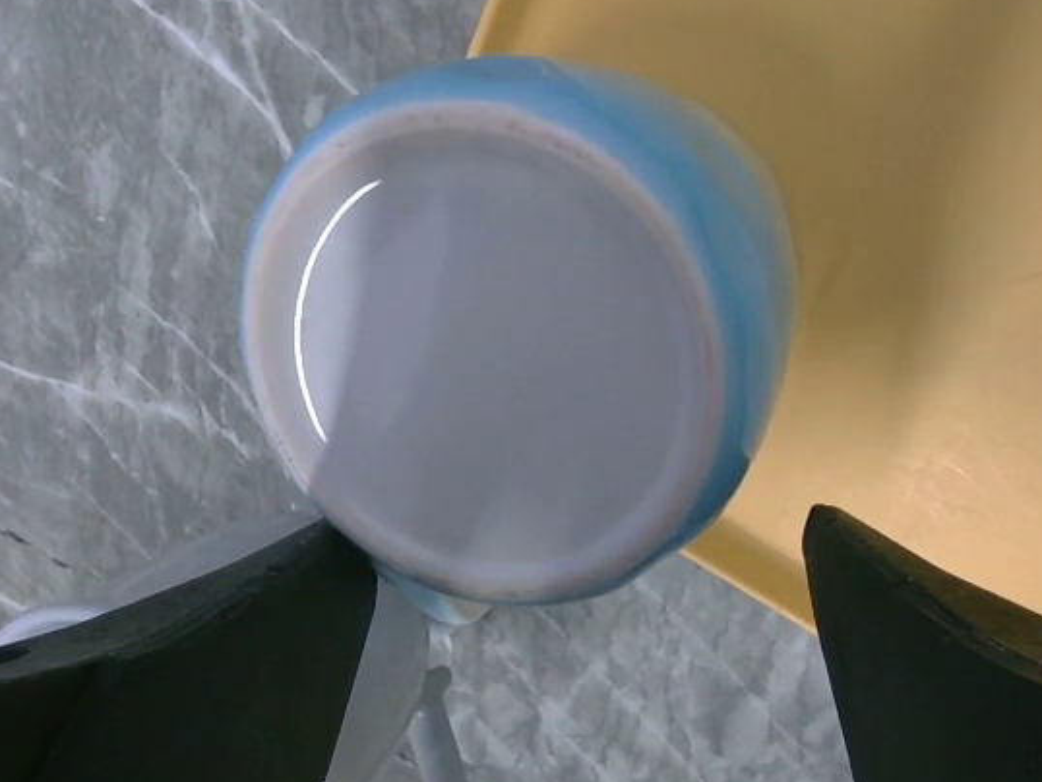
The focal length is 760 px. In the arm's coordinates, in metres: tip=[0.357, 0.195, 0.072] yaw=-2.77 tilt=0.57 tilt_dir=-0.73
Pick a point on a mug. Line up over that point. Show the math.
Mug: pixel (520, 271)
Spot straight below the gripper: (591, 526)
Error right in the picture ≈ 0.002 m
Error up in the picture ≈ 0.056 m
Picture right, in the arm's axes = (cos(yaw), sin(yaw)) = (cos(-2.77), sin(-2.77)) = (-0.932, -0.363)
Picture up, in the arm's axes = (-sin(yaw), cos(yaw)) = (0.363, -0.932)
Move = error right × picture right + error up × picture up = 0.002 × (-0.932, -0.363) + 0.056 × (0.363, -0.932) = (0.018, -0.053) m
New position = tip + move = (0.357, 0.195) + (0.018, -0.053) = (0.375, 0.142) m
Length of the move = √(0.018² + (-0.053)²) = 0.056 m
Lined up to begin with (within 0.02 m)? 0.056 ≥ 0.02, so no
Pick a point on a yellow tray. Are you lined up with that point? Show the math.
Yellow tray: pixel (994, 146)
Spot straight below the gripper: (591, 526)
Error right in the picture ≈ 0.069 m
Error up in the picture ≈ 0.071 m
Picture right, in the arm's axes = (cos(yaw), sin(yaw)) = (cos(-2.77), sin(-2.77)) = (-0.932, -0.363)
Picture up, in the arm's axes = (-sin(yaw), cos(yaw)) = (0.363, -0.932)
Move = error right × picture right + error up × picture up = 0.069 × (-0.932, -0.363) + 0.071 × (0.363, -0.932) = (-0.039, -0.091) m
New position = tip + move = (0.357, 0.195) + (-0.039, -0.091) = (0.318, 0.104) m
Length of the move = √((-0.039)² + (-0.091)²) = 0.099 m
Lined up (within 0.02 m)? 0.099 ≥ 0.02, so no
